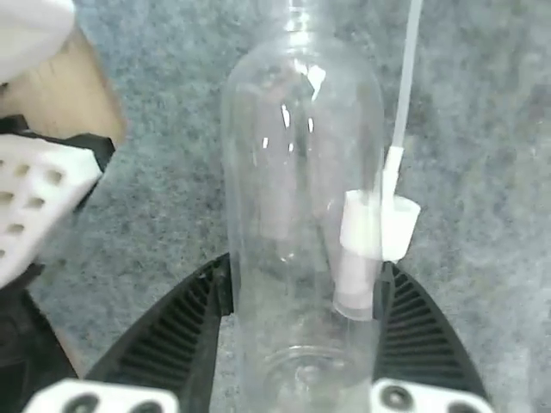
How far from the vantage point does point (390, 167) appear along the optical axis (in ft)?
0.424

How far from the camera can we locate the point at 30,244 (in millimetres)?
121

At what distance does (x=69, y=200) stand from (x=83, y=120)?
0.026 metres

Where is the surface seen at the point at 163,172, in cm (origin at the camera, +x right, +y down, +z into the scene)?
(-4.0, -1.2, 12.9)

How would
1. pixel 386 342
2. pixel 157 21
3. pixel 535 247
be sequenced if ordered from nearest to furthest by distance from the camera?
pixel 386 342, pixel 157 21, pixel 535 247

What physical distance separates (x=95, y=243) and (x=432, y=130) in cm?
12.1

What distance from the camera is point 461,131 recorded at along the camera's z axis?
0.416 ft

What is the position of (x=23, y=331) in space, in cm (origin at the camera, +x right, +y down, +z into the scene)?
(-9.7, 4.6, 14.4)

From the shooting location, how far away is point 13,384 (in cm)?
15.1

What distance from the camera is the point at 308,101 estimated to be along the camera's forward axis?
0.120 meters

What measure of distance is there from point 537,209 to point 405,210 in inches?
1.82

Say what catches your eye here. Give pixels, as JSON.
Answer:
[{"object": "clear bottle", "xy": [293, 172]}]

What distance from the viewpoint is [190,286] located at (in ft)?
0.376

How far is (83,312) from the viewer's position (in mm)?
144

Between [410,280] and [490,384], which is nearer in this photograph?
[410,280]

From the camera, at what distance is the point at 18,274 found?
5.06 inches

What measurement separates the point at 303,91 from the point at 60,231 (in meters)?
0.094

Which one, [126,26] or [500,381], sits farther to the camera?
[500,381]
